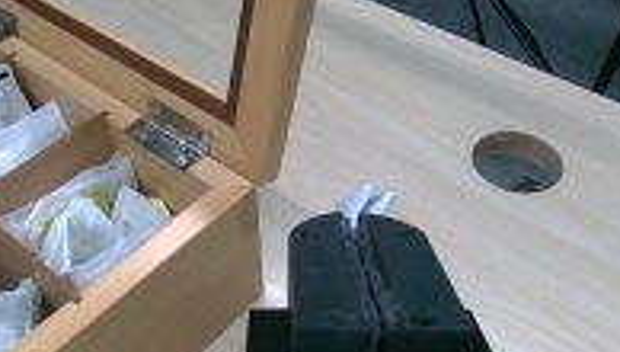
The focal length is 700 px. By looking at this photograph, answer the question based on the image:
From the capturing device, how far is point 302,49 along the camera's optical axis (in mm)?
256

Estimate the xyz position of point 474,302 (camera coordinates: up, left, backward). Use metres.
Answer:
(-0.060, -0.077, -0.326)

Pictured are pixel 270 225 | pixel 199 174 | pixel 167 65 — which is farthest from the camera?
pixel 270 225

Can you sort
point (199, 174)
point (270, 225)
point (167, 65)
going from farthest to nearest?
point (270, 225)
point (167, 65)
point (199, 174)

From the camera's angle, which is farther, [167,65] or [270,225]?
[270,225]

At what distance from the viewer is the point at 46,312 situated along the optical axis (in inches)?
10.25

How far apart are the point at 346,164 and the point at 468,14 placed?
4.423ft

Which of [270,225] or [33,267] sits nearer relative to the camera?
[33,267]

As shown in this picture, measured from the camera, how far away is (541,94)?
1.434 ft

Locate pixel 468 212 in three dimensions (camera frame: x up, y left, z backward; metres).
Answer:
(-0.020, -0.083, -0.367)

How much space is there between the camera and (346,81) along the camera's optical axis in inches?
17.54

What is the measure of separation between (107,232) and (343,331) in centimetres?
20.9

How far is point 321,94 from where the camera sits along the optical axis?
0.43 metres

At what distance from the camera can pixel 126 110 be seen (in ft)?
1.00

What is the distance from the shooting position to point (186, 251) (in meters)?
0.26

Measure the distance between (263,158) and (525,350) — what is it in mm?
146

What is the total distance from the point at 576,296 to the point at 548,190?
7.0 cm

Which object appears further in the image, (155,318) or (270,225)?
(270,225)

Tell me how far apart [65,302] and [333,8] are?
32.4 centimetres

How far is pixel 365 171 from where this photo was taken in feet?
1.28

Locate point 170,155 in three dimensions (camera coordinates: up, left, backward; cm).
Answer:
(0.8, 5.8, -29.0)

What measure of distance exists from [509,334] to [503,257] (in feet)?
0.15

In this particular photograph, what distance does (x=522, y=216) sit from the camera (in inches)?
14.38
